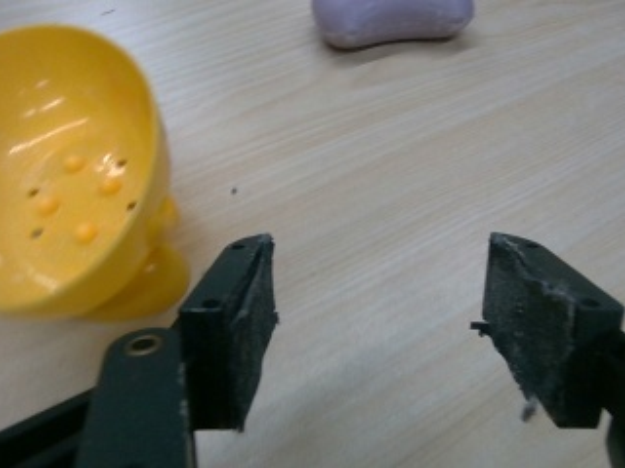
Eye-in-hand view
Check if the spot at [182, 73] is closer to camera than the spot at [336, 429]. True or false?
false
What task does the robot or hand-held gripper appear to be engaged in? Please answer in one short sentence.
The gripper, with its jaws open and empty, appears to be preparing to pick up an item from the table.
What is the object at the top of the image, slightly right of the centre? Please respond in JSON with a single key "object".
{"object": "a smooth, rounded purple item resembling a bar of soap"}
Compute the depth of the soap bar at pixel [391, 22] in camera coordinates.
around 27 centimetres
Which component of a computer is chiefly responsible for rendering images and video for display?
The graphics processing unit (GPU)
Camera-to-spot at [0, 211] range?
around 15 centimetres
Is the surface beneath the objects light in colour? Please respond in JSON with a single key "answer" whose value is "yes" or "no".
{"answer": "yes"}
